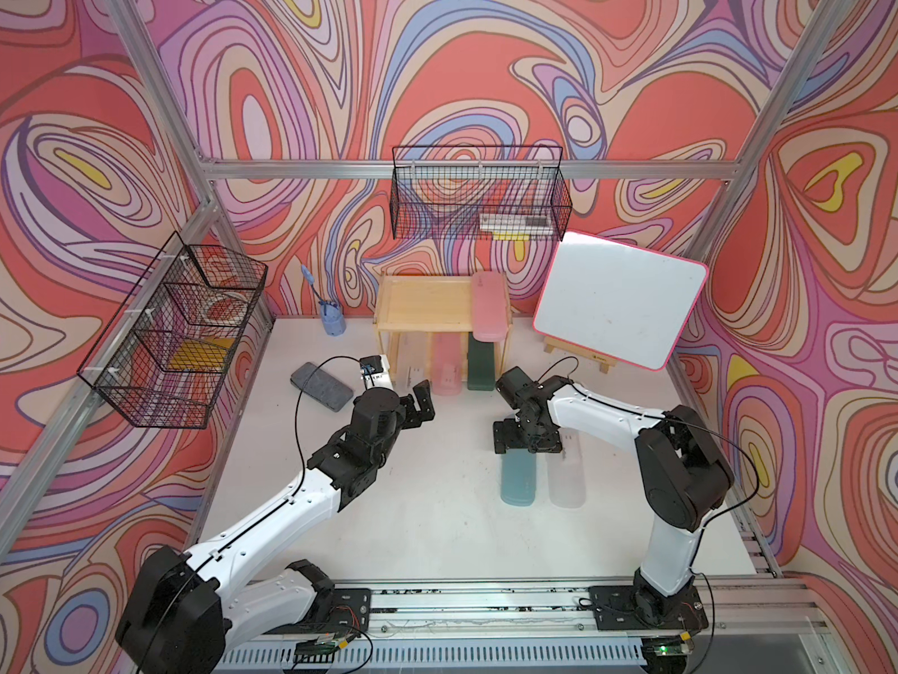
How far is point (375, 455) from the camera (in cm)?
62.8
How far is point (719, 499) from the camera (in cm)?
52.2
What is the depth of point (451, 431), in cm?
99.1
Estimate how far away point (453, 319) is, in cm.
93.4
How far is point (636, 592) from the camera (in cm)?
67.5
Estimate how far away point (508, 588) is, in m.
0.784
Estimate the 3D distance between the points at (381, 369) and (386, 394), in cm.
8.7
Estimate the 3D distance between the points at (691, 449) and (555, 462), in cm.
42.0
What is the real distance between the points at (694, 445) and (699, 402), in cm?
65.8
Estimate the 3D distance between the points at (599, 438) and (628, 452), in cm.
5.6
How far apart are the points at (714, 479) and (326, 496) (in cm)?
49.1
